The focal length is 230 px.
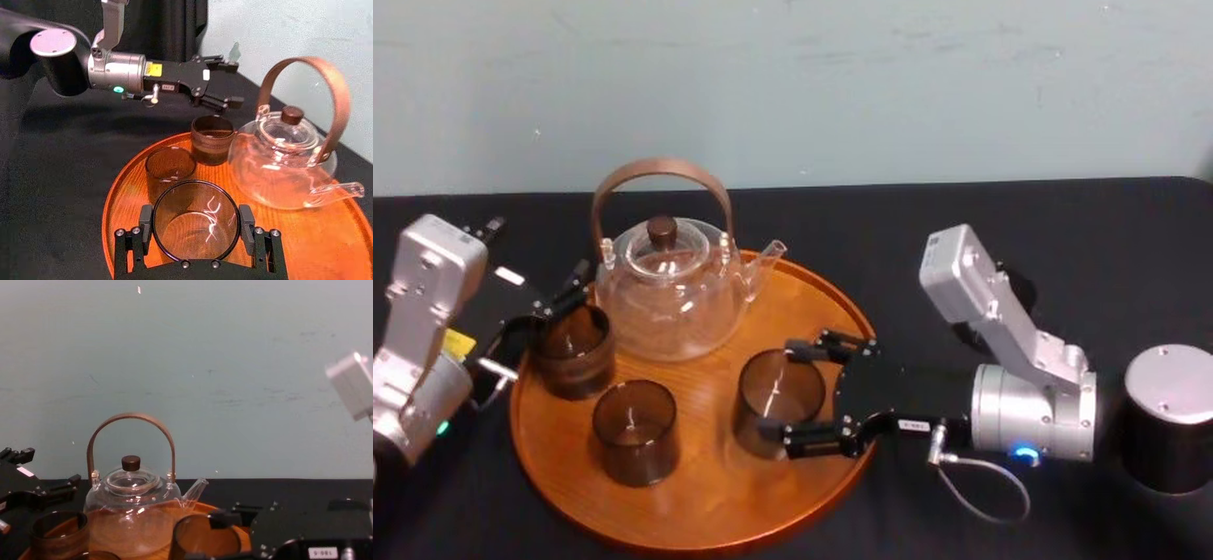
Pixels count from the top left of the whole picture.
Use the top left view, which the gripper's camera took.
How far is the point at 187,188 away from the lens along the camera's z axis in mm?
198

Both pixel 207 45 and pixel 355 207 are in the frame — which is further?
pixel 207 45

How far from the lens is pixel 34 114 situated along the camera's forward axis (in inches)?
20.19

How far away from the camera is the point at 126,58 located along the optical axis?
0.341m

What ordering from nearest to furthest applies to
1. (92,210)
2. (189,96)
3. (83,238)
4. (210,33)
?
1. (83,238)
2. (92,210)
3. (189,96)
4. (210,33)

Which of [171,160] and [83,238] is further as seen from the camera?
[171,160]

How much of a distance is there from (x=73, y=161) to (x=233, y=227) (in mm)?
313

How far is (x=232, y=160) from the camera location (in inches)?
13.35

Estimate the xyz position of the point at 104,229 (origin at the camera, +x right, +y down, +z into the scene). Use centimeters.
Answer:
(-10.0, 10.2, 27.3)

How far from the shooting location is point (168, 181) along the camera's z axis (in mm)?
274

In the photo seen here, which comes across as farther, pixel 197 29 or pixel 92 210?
pixel 197 29

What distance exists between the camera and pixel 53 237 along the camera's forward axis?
10.90 inches

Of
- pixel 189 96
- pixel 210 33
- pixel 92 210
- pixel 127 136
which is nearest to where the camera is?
pixel 92 210

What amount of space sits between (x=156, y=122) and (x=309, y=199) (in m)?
0.326

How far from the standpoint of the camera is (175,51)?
40.49 inches

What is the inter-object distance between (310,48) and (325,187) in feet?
1.176

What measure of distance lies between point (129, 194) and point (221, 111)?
180mm

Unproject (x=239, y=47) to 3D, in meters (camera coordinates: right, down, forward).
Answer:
(0.171, -0.317, 0.753)

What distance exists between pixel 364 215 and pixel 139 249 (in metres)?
0.324

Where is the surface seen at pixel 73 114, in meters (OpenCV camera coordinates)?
(-0.258, -0.067, 0.515)

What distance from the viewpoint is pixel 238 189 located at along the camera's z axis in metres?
0.344

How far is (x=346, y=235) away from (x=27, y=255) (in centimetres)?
38.2

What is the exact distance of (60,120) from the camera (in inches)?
19.43
